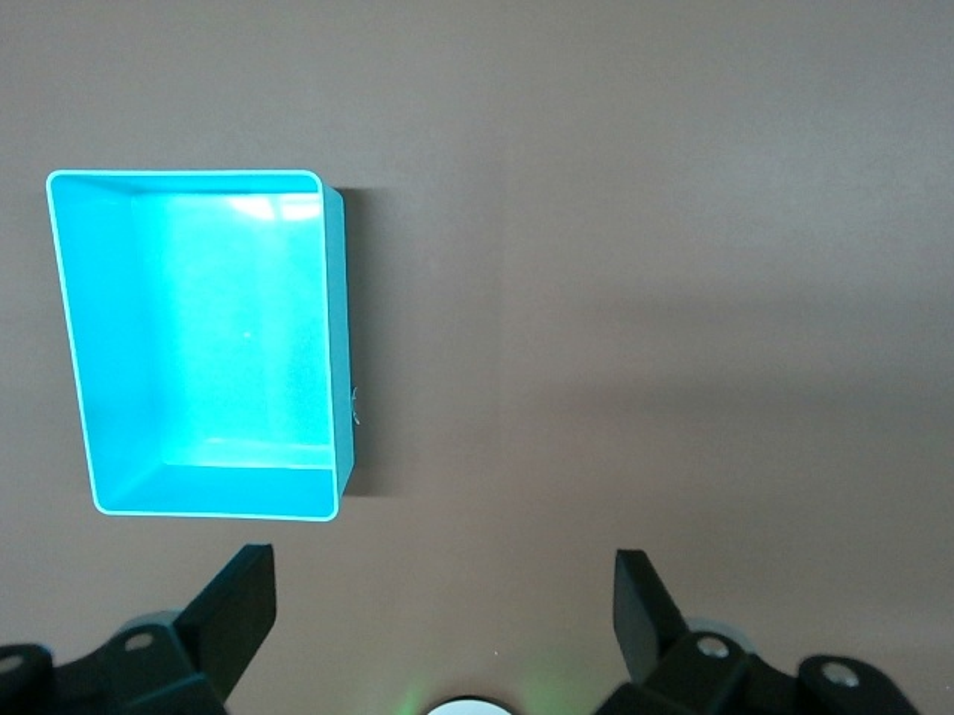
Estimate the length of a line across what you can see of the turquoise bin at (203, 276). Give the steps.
Actual span ≈ 25.6 cm
Opposite edges: (71, 351), (348, 338)
Span in the image = √((348 - 71)² + (351 - 338)²) = 277 px
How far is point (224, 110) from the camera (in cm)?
56.9
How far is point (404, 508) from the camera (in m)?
0.654
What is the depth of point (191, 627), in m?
0.114
